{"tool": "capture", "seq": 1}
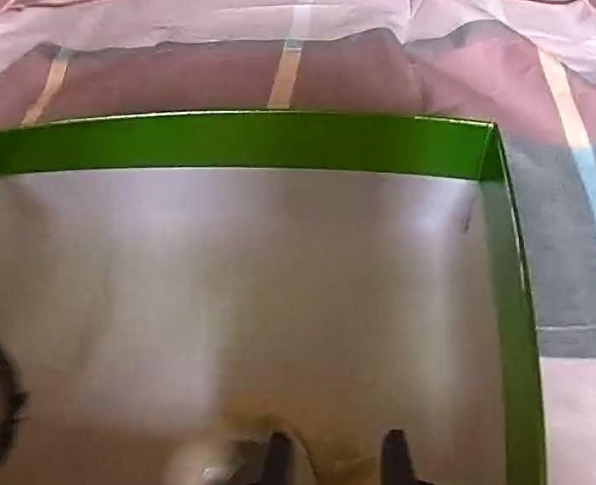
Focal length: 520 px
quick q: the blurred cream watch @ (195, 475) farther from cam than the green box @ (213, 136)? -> no
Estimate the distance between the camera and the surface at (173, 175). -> The camera sees the surface at (173, 175) at a depth of 26.4 centimetres.
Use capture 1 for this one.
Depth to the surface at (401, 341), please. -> Measured from the camera, the surface at (401, 341) is 23.2 centimetres away.
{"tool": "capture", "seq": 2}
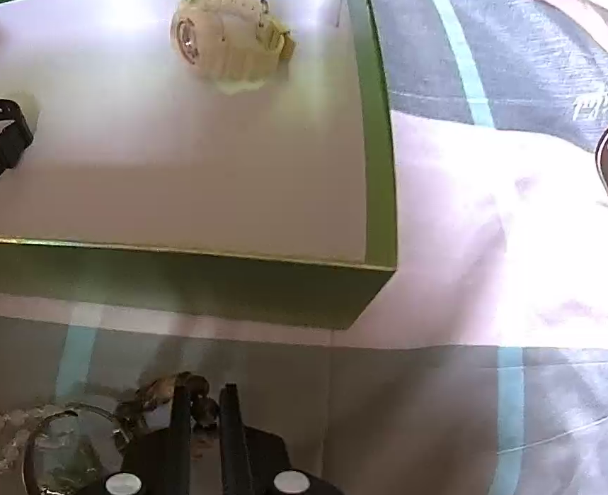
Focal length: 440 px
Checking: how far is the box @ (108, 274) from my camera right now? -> Relative to the camera, the box @ (108, 274) sits at a depth of 14.0 centimetres.
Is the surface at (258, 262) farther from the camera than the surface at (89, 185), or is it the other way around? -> Comparing the surface at (258, 262) with the surface at (89, 185), the object at greater depth is the surface at (89, 185).
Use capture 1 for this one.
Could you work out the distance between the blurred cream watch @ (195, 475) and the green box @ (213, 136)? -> The green box @ (213, 136) lies at a distance from the blurred cream watch @ (195, 475) of about 15.2 centimetres.
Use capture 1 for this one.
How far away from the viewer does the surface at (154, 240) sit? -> The picture puts the surface at (154, 240) at a depth of 28.0 centimetres.
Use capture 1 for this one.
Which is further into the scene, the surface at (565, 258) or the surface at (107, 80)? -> Given the surface at (565, 258) and the surface at (107, 80), the farther one from the lens is the surface at (107, 80).
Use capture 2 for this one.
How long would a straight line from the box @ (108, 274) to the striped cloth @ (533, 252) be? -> The 3D distance between the box @ (108, 274) and the striped cloth @ (533, 252) comes to 20.8 centimetres.
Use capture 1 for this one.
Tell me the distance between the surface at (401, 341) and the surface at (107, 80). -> A straight line from the surface at (401, 341) to the surface at (107, 80) would be 32.0 centimetres long.
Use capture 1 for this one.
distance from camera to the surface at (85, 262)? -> The distance from the camera to the surface at (85, 262) comes out to 27.6 centimetres.
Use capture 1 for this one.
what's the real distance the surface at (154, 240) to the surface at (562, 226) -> The actual distance between the surface at (154, 240) and the surface at (562, 226) is close to 22.8 centimetres.
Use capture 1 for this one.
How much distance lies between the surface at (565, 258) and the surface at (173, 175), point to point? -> In the real scene, the surface at (565, 258) and the surface at (173, 175) are separated by 21.2 centimetres, point to point.
